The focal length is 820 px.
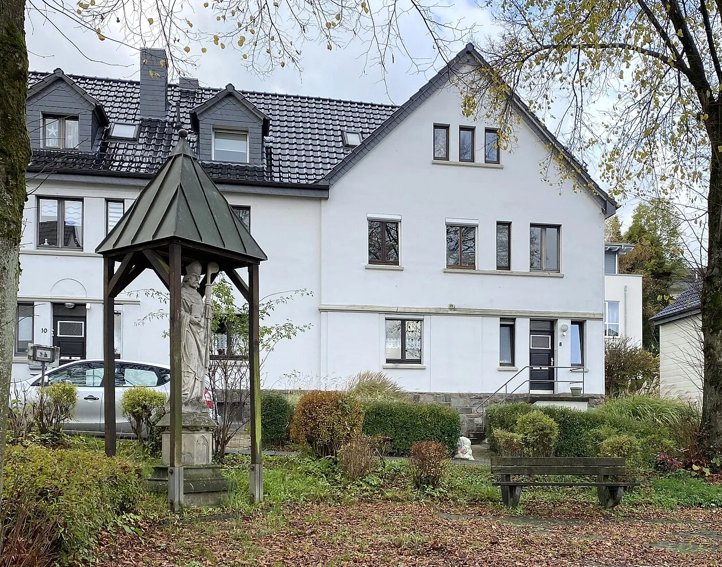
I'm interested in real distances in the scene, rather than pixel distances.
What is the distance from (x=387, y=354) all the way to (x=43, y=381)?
1196 centimetres

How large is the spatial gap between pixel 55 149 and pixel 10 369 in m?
4.24

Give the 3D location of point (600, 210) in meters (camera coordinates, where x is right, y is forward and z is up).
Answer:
(7.63, 25.85, 2.32)

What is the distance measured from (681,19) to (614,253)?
26.3 meters

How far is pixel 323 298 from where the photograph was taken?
24.2 metres

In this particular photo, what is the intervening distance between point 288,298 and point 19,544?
18702 millimetres

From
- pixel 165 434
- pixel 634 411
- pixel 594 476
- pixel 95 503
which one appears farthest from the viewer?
pixel 634 411

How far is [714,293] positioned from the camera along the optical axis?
16.0 meters

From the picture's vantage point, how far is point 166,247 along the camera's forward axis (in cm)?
991

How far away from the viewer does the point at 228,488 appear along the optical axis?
10036 mm

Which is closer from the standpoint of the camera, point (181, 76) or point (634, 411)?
point (181, 76)

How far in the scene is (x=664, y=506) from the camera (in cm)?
1251

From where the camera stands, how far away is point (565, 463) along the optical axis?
11.5 m

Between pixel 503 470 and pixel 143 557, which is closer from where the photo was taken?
pixel 143 557

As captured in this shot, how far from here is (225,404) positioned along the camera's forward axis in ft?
44.8

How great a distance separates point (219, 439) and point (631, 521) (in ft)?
21.0

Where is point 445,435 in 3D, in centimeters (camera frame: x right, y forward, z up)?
(185, 1783, -335)

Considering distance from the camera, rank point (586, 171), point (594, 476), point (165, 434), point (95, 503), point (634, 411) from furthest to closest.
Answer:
point (586, 171) → point (634, 411) → point (594, 476) → point (165, 434) → point (95, 503)

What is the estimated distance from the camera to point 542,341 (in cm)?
2539

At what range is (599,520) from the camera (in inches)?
428

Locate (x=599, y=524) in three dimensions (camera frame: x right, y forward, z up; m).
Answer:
(3.15, 10.50, -3.18)

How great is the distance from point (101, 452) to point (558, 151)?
14430 mm

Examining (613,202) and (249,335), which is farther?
(613,202)
